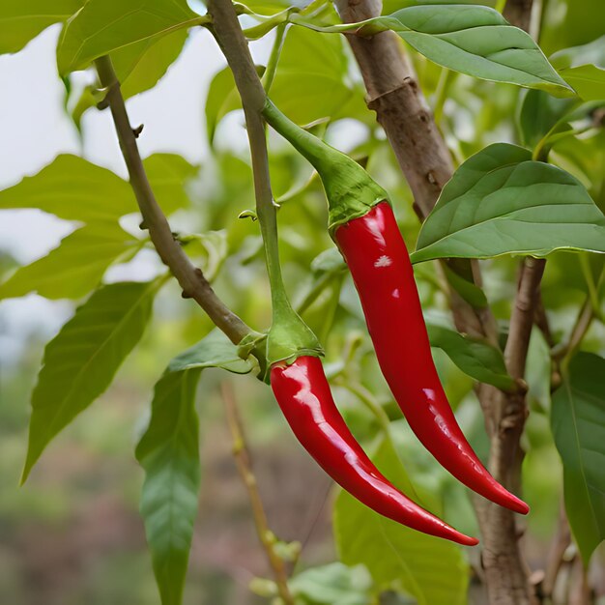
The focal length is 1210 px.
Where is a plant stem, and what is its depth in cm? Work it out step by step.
Location: (158, 218)
Edge pixels: (95, 62), (231, 340)
Size in the image = √((231 - 95)² + (340 - 62)²) = 309 px
True size ≈ 9.0 cm
Depth = focal length × true size / size in the image = 1210 × 9.0 / 309 = 35.2 cm
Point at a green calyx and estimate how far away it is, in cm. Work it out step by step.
Location: (331, 171)
Edge pixels: (267, 100), (367, 212)
Size in the image = √((367 - 267)² + (212 - 100)²) = 150 px
True size ≈ 3.8 cm
Depth = focal length × true size / size in the image = 1210 × 3.8 / 150 = 30.7 cm
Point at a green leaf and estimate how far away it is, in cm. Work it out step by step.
Location: (467, 43)
Edge pixels: (297, 19), (571, 91)
Size in the image = √((571 - 297)² + (91 - 19)²) = 283 px
True size ≈ 7.2 cm
Depth = focal length × true size / size in the image = 1210 × 7.2 / 283 = 30.8 cm
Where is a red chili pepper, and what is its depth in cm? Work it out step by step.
Location: (408, 347)
Edge pixels: (356, 219), (512, 509)
Size in the image = √((512 - 356)² + (509 - 219)²) = 329 px
True size ≈ 8.3 cm
Depth = focal length × true size / size in the image = 1210 × 8.3 / 329 = 30.5 cm
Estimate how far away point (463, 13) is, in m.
0.312
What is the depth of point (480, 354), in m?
0.362
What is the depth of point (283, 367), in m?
0.305
